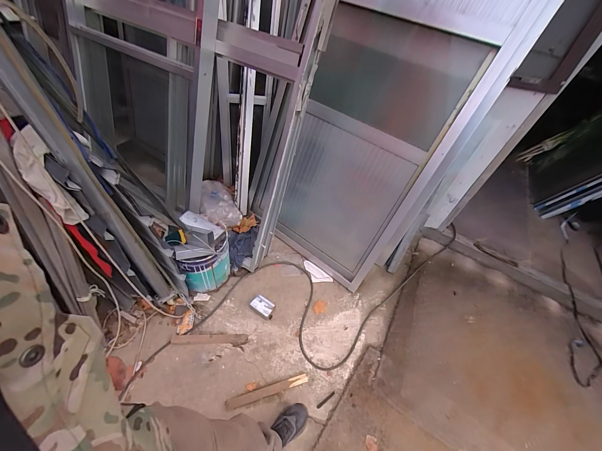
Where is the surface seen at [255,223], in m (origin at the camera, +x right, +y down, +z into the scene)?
(-0.320, -0.016, 1.775)

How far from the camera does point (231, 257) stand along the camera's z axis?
1.55m

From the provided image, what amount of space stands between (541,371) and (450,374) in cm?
49.5

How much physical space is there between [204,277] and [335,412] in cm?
89.4

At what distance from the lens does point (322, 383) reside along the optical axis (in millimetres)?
1216

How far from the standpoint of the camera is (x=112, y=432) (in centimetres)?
22.0

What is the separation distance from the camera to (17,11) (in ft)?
1.62

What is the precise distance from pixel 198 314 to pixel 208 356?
0.709 ft

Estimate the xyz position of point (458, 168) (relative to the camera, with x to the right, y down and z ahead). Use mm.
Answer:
(913, -328, 1466)

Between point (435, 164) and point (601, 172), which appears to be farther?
point (601, 172)

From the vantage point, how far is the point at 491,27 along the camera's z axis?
2.816ft

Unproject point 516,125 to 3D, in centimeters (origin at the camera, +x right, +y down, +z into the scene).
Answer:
(102.6, -47.5, 120.3)

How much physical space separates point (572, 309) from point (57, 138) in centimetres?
255.9

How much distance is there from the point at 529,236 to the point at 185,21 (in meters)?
2.60

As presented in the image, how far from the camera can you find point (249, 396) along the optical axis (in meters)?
1.15

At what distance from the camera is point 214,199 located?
1744 millimetres

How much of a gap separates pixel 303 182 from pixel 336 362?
1.13 metres

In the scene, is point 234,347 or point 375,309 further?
point 375,309

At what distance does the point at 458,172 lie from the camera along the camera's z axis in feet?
4.84

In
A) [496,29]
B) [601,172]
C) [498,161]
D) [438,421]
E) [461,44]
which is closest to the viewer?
[496,29]

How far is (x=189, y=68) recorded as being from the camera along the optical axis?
1.15m

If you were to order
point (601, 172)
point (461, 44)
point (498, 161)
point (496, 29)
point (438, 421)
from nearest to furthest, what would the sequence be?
point (496, 29)
point (461, 44)
point (438, 421)
point (498, 161)
point (601, 172)
